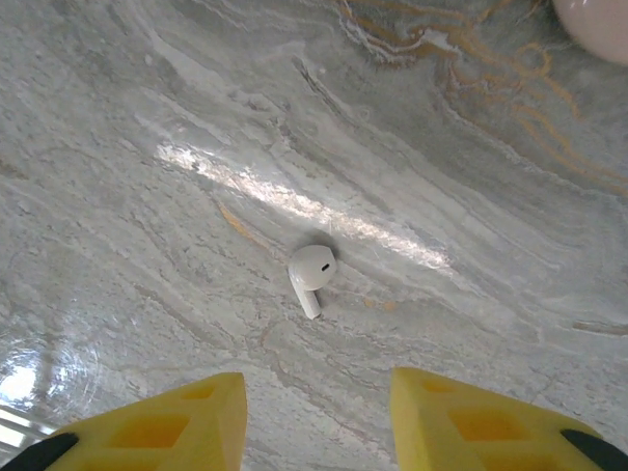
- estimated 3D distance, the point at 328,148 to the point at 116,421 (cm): 9.1
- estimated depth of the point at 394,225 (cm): 13.6
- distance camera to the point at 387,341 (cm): 16.2
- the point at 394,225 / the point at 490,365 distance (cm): 7.3
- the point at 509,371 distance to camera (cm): 15.9
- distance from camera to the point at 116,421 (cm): 6.8
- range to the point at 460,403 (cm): 7.2
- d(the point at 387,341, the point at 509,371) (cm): 4.9
